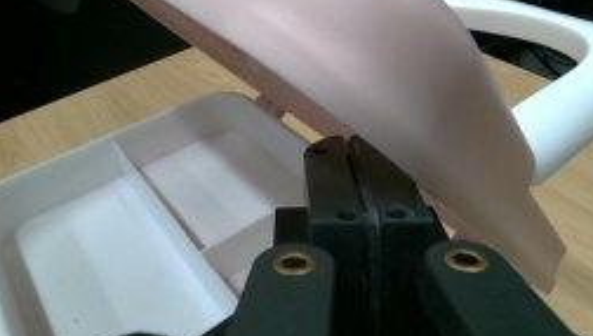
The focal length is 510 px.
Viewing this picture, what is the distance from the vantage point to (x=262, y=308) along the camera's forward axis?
0.062 m

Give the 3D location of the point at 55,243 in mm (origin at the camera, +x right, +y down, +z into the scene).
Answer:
(-121, 38, 261)

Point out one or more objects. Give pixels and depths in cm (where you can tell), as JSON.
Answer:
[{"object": "handle", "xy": [584, 81]}, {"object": "lid", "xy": [302, 10], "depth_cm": 7.7}]

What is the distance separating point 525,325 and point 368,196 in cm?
3.4

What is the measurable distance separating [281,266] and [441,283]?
21mm

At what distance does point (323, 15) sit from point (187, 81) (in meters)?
0.533

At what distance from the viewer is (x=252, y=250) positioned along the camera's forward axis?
0.234 metres

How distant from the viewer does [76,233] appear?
10.41 inches

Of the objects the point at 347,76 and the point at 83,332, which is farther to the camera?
the point at 83,332

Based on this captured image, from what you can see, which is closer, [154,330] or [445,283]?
[445,283]

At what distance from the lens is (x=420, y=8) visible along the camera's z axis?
0.251ft

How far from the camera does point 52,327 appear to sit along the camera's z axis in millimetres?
224

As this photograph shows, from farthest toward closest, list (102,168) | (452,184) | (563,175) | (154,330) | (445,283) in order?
(563,175) > (102,168) > (154,330) > (452,184) > (445,283)

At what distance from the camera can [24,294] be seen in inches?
9.29

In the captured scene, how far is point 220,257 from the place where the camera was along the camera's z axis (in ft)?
0.731

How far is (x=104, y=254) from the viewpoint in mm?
252

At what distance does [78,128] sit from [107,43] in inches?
27.37

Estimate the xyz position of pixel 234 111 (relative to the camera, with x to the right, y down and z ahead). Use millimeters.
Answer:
(-38, -35, 309)
